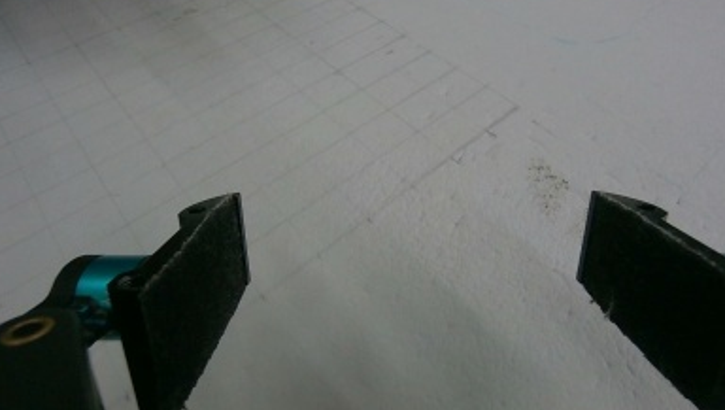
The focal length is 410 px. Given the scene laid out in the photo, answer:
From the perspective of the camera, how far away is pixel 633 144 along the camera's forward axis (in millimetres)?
178

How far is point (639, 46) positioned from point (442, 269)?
18.1 cm

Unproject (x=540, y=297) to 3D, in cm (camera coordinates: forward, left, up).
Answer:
(13.9, -6.1, -3.1)

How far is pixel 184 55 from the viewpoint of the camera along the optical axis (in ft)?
0.729

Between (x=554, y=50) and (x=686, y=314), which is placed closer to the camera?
(x=686, y=314)

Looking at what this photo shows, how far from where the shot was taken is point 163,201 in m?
0.166

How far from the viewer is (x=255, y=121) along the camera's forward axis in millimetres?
191

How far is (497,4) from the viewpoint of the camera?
247mm

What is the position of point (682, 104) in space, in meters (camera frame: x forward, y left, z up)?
(0.192, -0.154, 0.048)

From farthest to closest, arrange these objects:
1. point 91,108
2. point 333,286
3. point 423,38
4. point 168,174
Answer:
point 423,38 → point 91,108 → point 168,174 → point 333,286

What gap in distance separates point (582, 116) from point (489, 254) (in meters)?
0.092

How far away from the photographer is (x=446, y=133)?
0.603 ft

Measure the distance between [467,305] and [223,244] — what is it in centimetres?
8.5

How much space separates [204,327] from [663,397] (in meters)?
0.130

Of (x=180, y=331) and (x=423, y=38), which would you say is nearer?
(x=180, y=331)

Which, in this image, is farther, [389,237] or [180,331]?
[389,237]

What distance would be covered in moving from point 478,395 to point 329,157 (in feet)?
0.349

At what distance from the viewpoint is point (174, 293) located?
69mm

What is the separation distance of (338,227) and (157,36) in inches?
6.63

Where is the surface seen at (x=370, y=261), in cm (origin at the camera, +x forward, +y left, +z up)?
(14.8, -0.3, -2.0)

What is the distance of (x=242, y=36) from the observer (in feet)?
0.759

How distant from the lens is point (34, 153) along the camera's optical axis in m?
0.183

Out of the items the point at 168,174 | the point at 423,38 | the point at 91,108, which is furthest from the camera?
the point at 423,38
